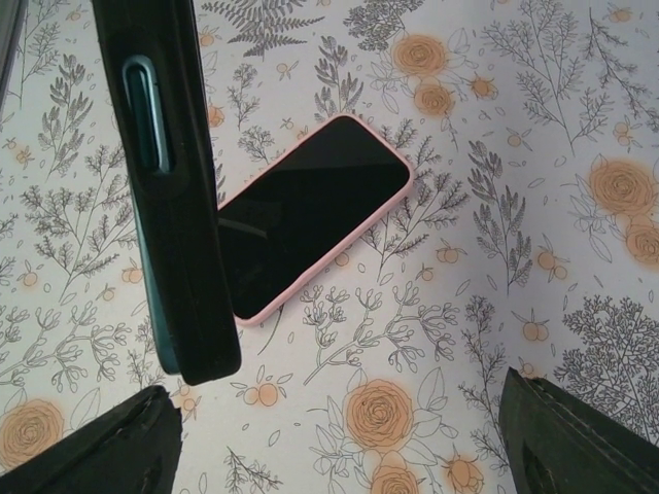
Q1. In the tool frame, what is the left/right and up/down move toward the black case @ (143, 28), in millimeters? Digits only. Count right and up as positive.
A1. [-33, 74]

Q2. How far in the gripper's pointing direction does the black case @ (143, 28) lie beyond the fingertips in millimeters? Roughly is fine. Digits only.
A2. 5

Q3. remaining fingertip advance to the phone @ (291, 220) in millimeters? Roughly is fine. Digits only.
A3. 190

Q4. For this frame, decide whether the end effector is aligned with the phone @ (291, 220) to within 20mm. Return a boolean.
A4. false

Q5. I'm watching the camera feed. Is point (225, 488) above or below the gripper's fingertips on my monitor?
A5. below

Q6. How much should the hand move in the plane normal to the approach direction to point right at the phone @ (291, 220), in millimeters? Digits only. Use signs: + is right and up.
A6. [-38, -32]

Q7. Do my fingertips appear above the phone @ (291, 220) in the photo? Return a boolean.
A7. false

